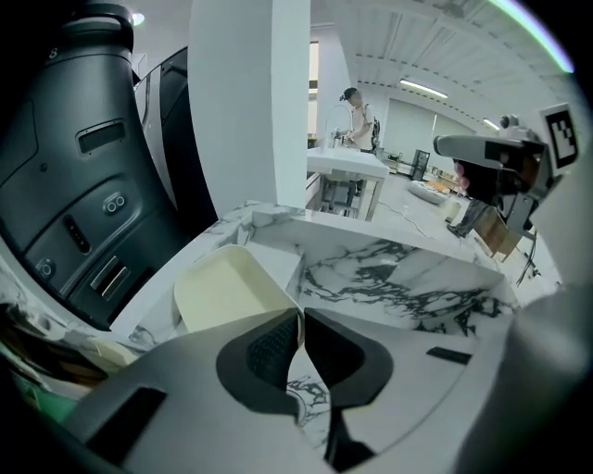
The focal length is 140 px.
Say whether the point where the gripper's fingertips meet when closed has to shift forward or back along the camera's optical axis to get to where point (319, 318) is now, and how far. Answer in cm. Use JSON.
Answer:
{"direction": "back", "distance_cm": 2.0}

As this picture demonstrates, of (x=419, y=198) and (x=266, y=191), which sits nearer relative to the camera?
(x=266, y=191)

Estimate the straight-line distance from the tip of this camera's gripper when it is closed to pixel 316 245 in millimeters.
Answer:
84

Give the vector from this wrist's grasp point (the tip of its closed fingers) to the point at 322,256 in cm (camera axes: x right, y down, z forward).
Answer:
(2.6, -2.8, 7.8)

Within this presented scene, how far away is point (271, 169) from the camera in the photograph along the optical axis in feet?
0.850

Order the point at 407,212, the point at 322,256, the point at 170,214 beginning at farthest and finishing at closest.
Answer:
the point at 407,212 > the point at 170,214 > the point at 322,256

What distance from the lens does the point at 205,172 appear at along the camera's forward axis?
0.335m

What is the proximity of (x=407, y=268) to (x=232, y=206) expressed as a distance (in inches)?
16.34

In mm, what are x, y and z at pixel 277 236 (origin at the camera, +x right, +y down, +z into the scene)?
(-28, -2, 192)

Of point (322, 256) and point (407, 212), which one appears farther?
point (407, 212)

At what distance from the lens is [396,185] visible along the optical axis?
108.32 inches

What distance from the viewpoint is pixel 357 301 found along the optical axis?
221 millimetres

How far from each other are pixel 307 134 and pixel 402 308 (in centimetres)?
49.1

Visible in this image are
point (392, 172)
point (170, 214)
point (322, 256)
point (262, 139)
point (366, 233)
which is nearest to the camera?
point (366, 233)

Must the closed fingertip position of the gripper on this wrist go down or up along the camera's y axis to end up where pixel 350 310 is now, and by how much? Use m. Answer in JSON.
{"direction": "down", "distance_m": 0.088}

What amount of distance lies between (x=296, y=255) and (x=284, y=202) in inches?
7.94

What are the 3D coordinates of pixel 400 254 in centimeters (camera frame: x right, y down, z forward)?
(11.9, 1.8, 14.0)

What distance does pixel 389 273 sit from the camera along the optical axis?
162mm

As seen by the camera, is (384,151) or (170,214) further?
(384,151)

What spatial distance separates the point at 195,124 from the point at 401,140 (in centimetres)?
564.0

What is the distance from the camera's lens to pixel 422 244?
0.130 metres

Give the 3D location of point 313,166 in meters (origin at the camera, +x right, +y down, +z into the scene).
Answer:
(0.082, -0.370, 0.667)

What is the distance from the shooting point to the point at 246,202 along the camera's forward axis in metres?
0.202

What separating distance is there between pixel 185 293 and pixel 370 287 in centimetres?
23.6

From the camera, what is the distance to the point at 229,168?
295 mm

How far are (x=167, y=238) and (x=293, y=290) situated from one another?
44.1 cm

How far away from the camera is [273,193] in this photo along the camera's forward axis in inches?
11.53
